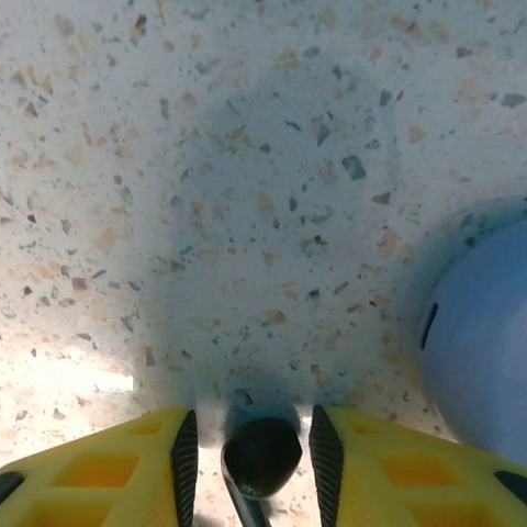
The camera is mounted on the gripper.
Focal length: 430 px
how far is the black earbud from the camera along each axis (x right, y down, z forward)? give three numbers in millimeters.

(3, 38, 87)

